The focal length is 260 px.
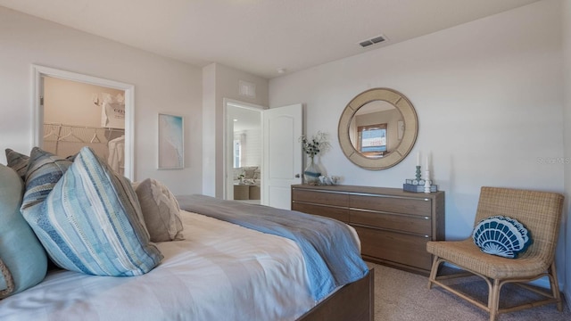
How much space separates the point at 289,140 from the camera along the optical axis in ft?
13.2

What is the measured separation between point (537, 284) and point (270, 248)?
271cm

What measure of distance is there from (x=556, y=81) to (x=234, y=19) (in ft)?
9.67

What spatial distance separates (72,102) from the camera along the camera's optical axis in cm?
413

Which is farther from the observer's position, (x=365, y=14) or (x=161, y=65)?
(x=161, y=65)

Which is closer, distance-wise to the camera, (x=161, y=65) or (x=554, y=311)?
(x=554, y=311)

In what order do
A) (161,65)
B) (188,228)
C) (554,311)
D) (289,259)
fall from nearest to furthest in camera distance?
1. (289,259)
2. (188,228)
3. (554,311)
4. (161,65)

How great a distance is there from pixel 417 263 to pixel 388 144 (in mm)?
1369

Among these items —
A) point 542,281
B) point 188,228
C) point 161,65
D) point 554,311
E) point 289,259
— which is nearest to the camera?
point 289,259

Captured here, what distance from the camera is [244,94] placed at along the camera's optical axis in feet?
13.3

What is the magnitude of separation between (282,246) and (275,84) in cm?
362

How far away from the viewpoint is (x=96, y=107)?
4.36 meters

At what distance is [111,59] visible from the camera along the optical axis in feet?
9.78

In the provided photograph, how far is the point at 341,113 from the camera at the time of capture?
3.57 metres

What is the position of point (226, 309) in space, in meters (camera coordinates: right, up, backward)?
(-0.19, -0.48, -0.84)

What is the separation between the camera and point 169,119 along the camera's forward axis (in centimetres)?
349

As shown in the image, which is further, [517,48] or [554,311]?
[517,48]

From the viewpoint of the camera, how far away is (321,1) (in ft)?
7.43

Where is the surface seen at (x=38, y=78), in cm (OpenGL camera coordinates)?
(-241, 81, -253)

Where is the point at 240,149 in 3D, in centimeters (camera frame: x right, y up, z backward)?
(-159, 39, -912)

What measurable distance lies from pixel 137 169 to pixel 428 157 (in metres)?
3.44

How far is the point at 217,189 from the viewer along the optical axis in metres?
3.68

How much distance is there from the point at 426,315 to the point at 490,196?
1238mm
